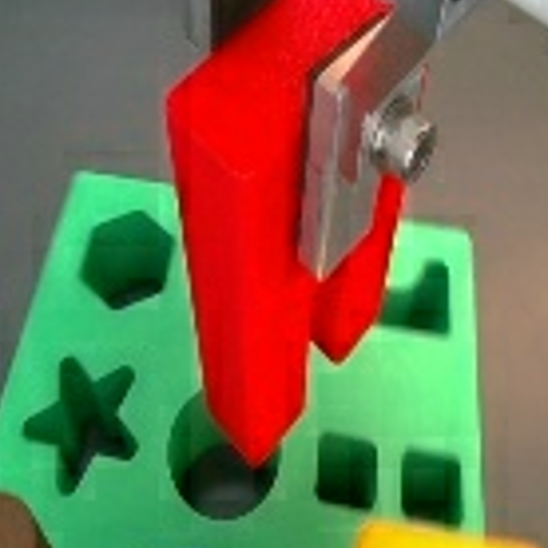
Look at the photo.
1. So how far away from us is the surface at 367,101 in this picture in centimeters? Just the number.
11.0
2. What's the spatial distance between the surface at 57,172 and the surface at 144,208 in centimeters? Just the number.
11.4
3. So how far is the surface at 335,466 from the surface at 327,5 in centimeters? Just the number.
20.6
4. Does the surface at 335,466 fall at a range of less than 76 cm from the camera? Return a boolean.
True
5. Okay, the surface at 49,89 versus the surface at 327,5: which one's closer to the camera?
surface at 327,5
6. Which has the larger depth value, the surface at 144,208 or the surface at 117,514?
surface at 144,208
